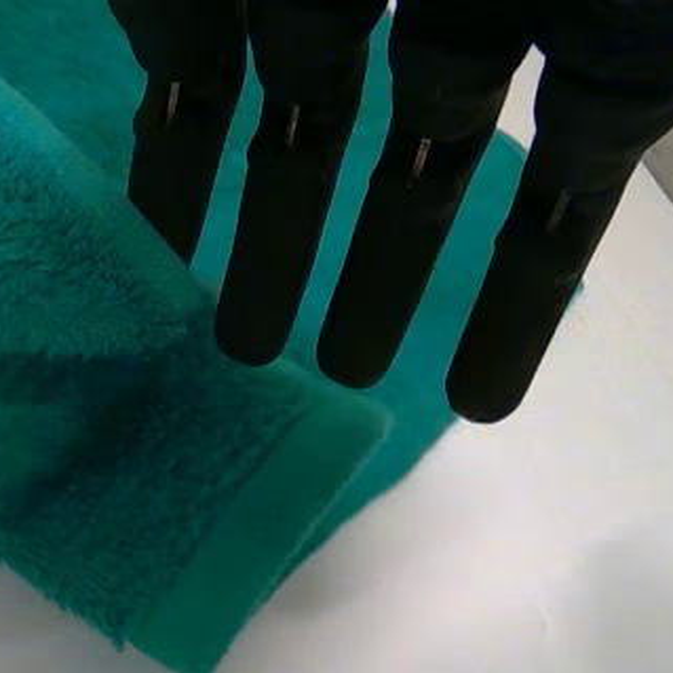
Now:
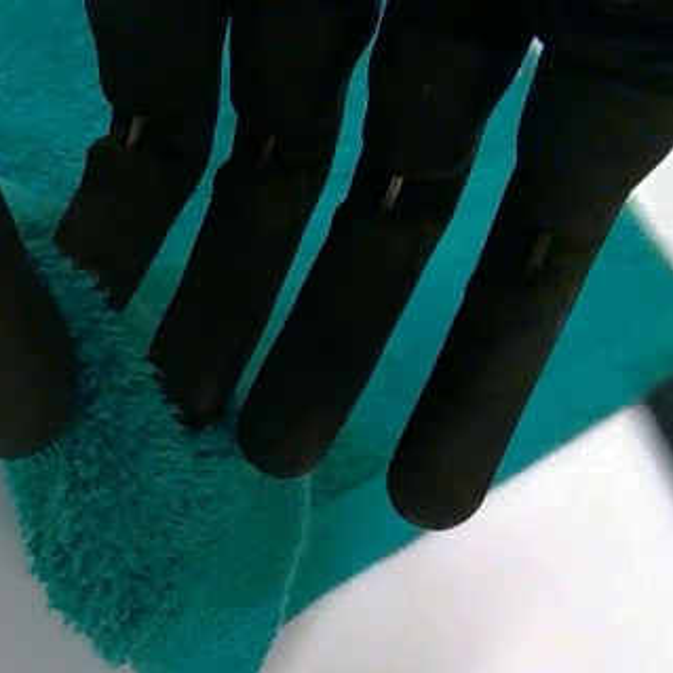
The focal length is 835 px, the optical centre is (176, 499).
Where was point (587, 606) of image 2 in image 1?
out of view
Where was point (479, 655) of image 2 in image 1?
out of view
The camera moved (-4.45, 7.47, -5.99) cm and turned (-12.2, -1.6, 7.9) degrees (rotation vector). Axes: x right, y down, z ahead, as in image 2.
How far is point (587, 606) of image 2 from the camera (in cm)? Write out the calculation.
Match in image 1: out of view, so can't triangulate
Depth ≈ 23.5 cm
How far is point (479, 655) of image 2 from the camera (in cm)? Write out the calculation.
Match in image 1: out of view, so can't triangulate
Depth ≈ 21.8 cm
